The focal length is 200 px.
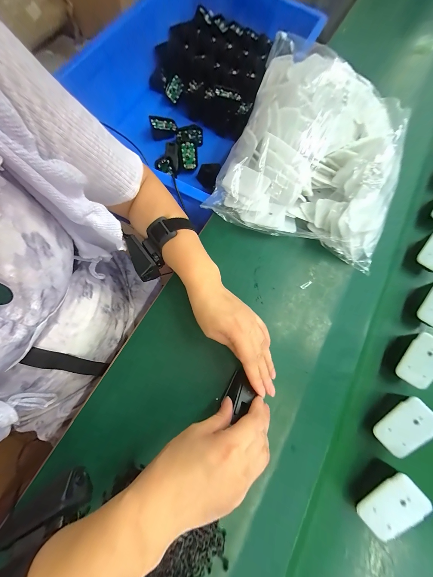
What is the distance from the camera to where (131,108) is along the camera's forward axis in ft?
1.939

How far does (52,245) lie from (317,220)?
35.1cm

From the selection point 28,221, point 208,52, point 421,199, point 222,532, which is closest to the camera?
point 28,221

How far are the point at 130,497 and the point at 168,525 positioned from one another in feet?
0.112

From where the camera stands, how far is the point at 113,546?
13.5 cm

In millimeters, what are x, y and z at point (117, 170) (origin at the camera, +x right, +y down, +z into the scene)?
(-115, -138, 233)

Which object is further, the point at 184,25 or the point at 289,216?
the point at 184,25

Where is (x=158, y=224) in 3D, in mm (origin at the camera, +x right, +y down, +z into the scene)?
(-77, -86, 267)

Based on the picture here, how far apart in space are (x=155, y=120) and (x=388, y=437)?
2.385ft

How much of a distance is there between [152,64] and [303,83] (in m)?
0.463

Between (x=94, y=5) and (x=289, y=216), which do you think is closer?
(x=289, y=216)

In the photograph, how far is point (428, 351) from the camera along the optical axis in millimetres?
258

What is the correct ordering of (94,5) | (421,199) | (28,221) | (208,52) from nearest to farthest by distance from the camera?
(28,221) → (421,199) → (208,52) → (94,5)

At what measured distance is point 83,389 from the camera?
0.359 m

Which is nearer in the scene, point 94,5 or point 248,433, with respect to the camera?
point 248,433

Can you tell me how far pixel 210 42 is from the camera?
1.610 ft

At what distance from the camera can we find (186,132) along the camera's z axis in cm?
49.2

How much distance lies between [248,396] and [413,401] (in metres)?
0.195

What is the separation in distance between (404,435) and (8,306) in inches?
17.19

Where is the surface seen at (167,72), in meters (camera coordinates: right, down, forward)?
(-0.127, -0.559, 0.516)

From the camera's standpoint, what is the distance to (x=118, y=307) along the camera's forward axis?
1.186 feet

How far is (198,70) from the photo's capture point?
48.0 centimetres

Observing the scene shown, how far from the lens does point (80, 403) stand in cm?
35.4
